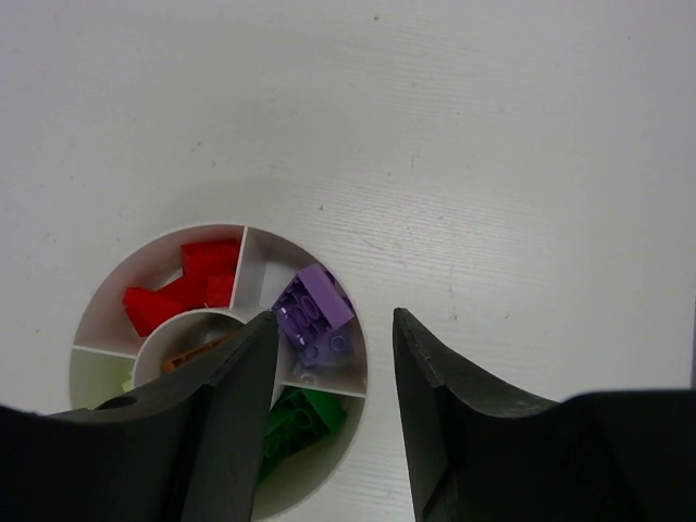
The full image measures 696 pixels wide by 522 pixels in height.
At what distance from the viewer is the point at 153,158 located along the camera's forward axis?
12.24 inches

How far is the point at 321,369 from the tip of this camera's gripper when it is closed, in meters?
0.09

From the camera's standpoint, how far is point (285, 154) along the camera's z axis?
314 mm

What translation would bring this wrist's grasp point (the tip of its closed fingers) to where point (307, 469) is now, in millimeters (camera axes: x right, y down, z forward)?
(-17, 87, 72)

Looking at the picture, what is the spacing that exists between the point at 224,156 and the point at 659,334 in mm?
343

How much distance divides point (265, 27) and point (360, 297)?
215 millimetres

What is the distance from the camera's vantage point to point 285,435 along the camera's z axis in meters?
0.24

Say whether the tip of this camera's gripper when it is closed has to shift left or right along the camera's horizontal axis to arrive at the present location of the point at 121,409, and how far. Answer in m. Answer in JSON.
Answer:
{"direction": "left", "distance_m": 0.032}

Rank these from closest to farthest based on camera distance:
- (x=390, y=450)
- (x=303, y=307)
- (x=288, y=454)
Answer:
(x=303, y=307), (x=288, y=454), (x=390, y=450)

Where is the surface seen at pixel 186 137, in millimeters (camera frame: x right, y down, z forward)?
(-120, -93, 313)

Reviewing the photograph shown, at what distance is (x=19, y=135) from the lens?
1.017ft

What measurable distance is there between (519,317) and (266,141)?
22.3 cm

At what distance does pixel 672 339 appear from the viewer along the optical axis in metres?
0.31

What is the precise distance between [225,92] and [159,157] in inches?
2.67

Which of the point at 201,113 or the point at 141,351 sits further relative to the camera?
the point at 201,113

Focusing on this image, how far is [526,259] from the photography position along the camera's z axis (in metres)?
0.31

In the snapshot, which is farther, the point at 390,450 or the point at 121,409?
the point at 390,450

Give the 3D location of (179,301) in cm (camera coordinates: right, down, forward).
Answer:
(-9.1, 2.0, 22.8)

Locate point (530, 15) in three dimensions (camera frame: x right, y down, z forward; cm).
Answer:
(13.9, -19.3, 32.9)

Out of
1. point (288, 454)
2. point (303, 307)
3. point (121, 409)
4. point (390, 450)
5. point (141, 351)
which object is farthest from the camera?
point (390, 450)

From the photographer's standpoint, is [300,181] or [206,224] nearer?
[206,224]

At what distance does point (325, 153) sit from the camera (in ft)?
1.03

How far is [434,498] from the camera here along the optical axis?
78 millimetres

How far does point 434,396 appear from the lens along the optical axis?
77mm

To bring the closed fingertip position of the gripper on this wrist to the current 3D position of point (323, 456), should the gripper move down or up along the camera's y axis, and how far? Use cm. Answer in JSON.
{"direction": "down", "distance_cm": 8.3}

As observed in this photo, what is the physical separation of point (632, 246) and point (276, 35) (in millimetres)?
309

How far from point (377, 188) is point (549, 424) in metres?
0.28
